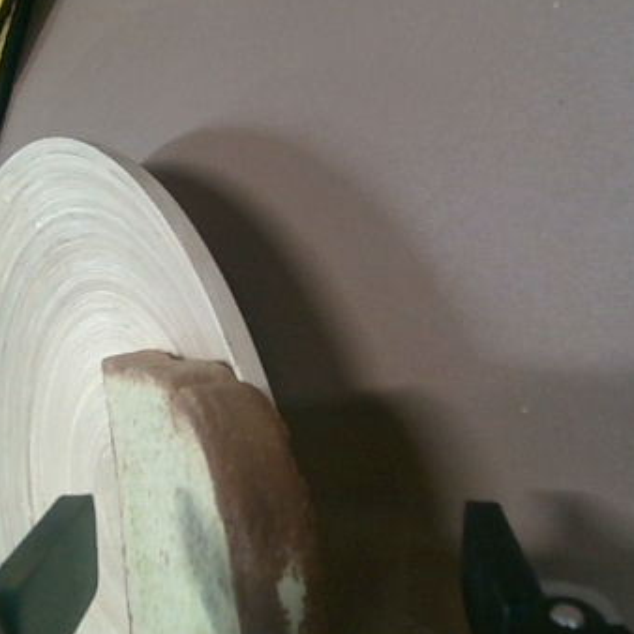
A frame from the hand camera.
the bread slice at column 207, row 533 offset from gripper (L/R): left 0.016 m
